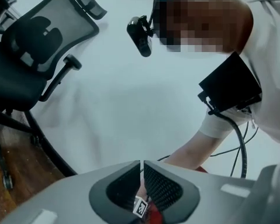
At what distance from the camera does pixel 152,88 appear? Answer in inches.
Roughly 17.0in

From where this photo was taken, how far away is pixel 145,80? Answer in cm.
Roughly 43.8cm

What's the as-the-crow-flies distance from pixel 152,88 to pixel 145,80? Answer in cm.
Roughly 5.2cm

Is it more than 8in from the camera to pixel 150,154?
Yes

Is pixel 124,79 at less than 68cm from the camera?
Yes

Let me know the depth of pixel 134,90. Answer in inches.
Roughly 17.0in

